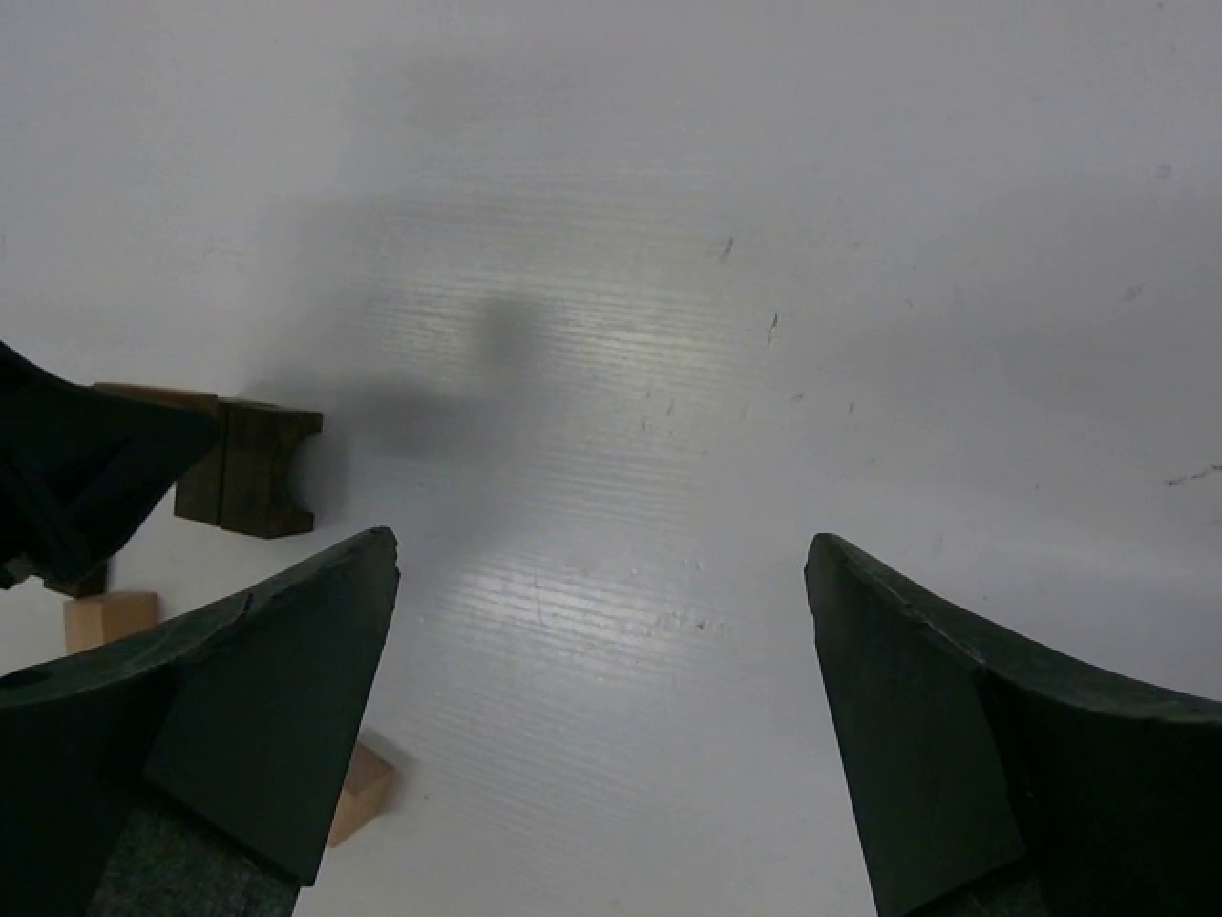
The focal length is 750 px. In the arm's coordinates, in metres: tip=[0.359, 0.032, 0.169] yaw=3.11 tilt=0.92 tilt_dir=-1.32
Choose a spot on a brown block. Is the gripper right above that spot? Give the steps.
Brown block: at (367, 784)
Spot straight below the gripper: (753, 499)
Error right in the picture ≈ -0.173 m
Error up in the picture ≈ -0.135 m
Picture right, in the arm's axes = (cos(yaw), sin(yaw)) = (cos(3.11), sin(3.11)) = (-1.000, 0.032)
Picture up, in the arm's axes = (-sin(yaw), cos(yaw)) = (-0.032, -1.000)
Move = error right × picture right + error up × picture up = -0.173 × (-1.000, 0.032) + (-0.135) × (-0.032, -1.000) = (0.177, 0.129) m
Goal = tip + move = (0.359, 0.032) + (0.177, 0.129) = (0.536, 0.161) m
Length of the move = √(0.177² + 0.129²) = 0.219 m
Lined up (within 0.02 m)? 0.219 ≥ 0.02, so no
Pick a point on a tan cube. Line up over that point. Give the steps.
Tan cube: at (100, 619)
Spot straight below the gripper: (753, 499)
Error right in the picture ≈ -0.328 m
Error up in the picture ≈ -0.069 m
Picture right, in the arm's axes = (cos(yaw), sin(yaw)) = (cos(3.11), sin(3.11)) = (-1.000, 0.032)
Picture up, in the arm's axes = (-sin(yaw), cos(yaw)) = (-0.032, -1.000)
Move = error right × picture right + error up × picture up = -0.328 × (-1.000, 0.032) + (-0.069) × (-0.032, -1.000) = (0.330, 0.059) m
Goal = tip + move = (0.359, 0.032) + (0.330, 0.059) = (0.689, 0.091) m
Length of the move = √(0.330² + 0.059²) = 0.335 m
Lined up to begin with (within 0.02 m)? 0.335 ≥ 0.02, so no
